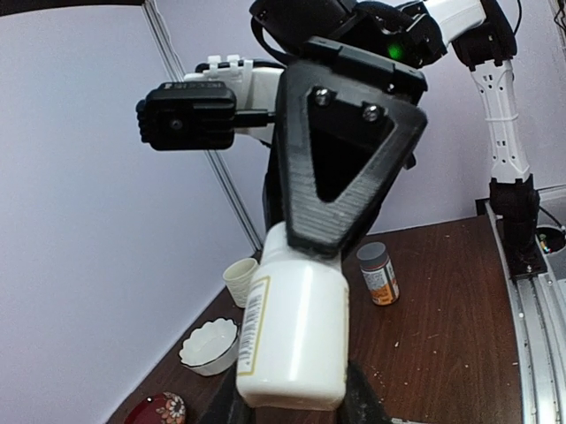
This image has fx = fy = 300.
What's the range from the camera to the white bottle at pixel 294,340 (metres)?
0.071 m.
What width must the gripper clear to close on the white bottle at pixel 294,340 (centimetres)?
3.0 cm.
